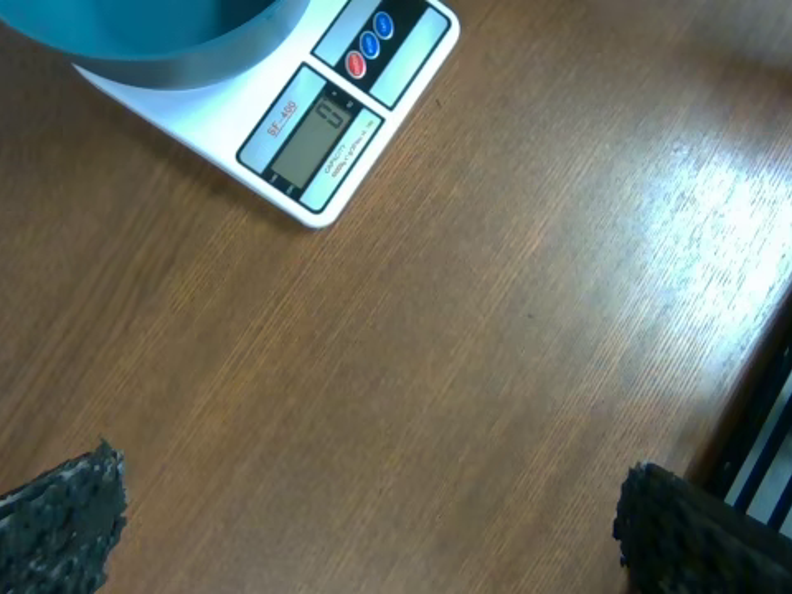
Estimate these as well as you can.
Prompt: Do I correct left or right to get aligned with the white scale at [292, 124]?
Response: Left.

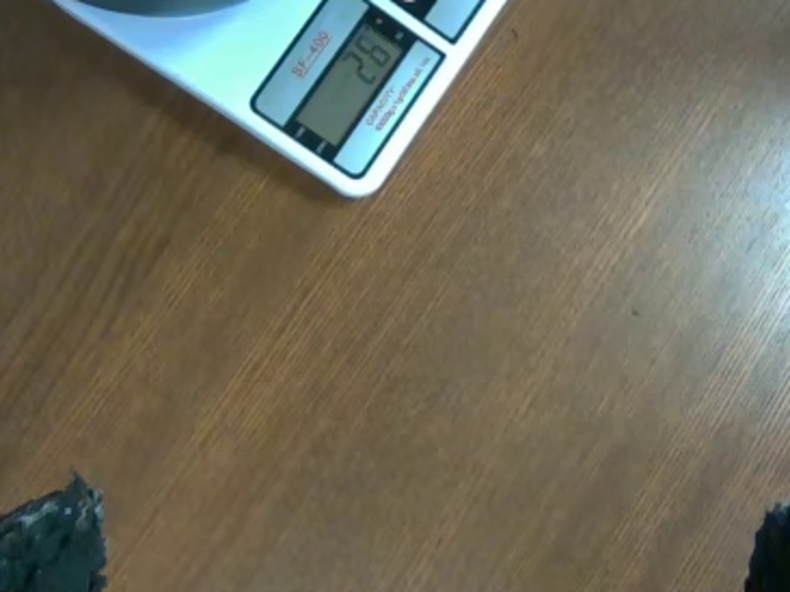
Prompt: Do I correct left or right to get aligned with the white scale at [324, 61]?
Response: Left.

